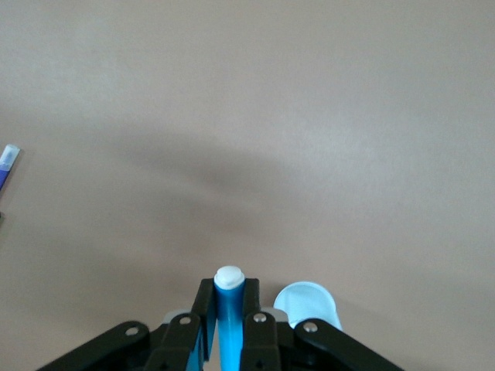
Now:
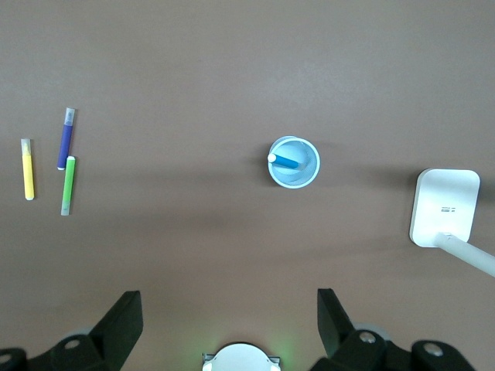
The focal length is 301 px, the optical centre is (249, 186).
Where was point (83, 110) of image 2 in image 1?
[30, 154]
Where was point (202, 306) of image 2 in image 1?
out of view
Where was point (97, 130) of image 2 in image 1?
[42, 187]
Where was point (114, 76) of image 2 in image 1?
[87, 121]
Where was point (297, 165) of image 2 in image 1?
hidden
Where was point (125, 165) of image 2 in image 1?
[66, 246]
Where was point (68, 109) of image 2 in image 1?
[8, 148]
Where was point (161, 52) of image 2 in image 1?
[161, 110]
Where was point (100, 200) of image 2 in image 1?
[17, 282]
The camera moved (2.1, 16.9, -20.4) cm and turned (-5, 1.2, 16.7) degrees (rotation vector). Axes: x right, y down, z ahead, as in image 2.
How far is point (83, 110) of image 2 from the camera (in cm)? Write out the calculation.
Match in image 1: (30, 154)
Lens distortion: small
Without the rotation = (30, 154) rotated by (5, -1.2, -16.7) degrees = (16, 194)
Shift in y = 194 - 110 = 84 px
Pixels from centre = 194 - 186 = 8 px
Depth = (focal length · move down - pixels from centre · move ahead) / shift = (301 · 16.9 - 8 · (-20.4)) / 84 = (5086.9 - (-163.2)) / 84 = 5250.1 / 84 = 62.5 cm
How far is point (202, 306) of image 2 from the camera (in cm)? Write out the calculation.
Match in image 1: out of view, so can't triangulate
Depth ≈ 69.4 cm
